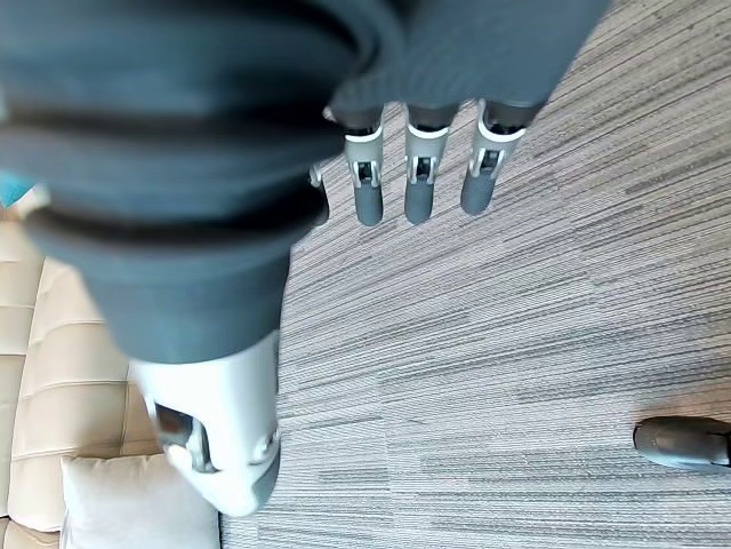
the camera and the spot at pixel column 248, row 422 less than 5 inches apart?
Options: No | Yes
Yes

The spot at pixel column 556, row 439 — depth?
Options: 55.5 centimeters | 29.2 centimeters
55.5 centimeters

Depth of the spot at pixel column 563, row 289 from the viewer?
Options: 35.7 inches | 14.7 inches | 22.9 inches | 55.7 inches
22.9 inches

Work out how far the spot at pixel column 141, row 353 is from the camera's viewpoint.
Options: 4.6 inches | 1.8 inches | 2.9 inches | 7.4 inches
2.9 inches

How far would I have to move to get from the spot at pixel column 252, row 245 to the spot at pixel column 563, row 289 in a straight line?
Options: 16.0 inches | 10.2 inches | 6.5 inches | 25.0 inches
25.0 inches

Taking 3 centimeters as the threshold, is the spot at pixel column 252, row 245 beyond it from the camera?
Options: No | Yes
Yes

